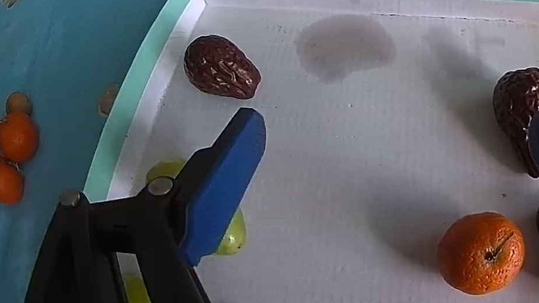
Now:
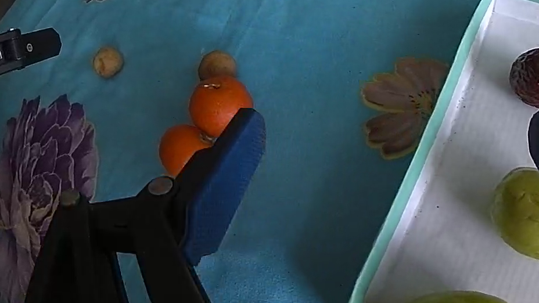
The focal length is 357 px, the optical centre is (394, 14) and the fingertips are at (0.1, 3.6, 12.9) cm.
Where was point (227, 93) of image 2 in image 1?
[12, 124]
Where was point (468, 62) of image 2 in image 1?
[164, 61]
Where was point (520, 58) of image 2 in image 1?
[187, 52]
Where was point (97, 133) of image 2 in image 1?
out of view
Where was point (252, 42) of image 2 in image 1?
[41, 77]
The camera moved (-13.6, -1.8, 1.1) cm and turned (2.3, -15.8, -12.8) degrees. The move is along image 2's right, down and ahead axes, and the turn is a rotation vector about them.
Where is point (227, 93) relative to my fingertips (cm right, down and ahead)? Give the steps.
Match in image 1: (12, 124)
Lens distortion: too large to triangulate
Estimated depth ≈ 18.0 cm
Right of the camera ≈ -9.3 cm
Down from the camera ≈ 4.4 cm
Offset = (right, down, depth) - fingertips = (-9.3, 4.4, 18.0) - (0.1, 3.6, 12.9) = (-9.4, 0.8, 5.1) cm
Is that point where the fingertips would close? no
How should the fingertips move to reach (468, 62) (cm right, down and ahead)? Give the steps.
Match in image 1: (164, 61)
Lens distortion: too large to triangulate
Estimated depth ≈ 20.7 cm
Right of the camera ≈ 4.4 cm
Down from the camera ≈ 2.9 cm
Offset = (right, down, depth) - fingertips = (4.4, 2.9, 20.7) - (0.1, 3.6, 12.9) = (4.3, -0.7, 7.8) cm
Is that point where the fingertips would close? no
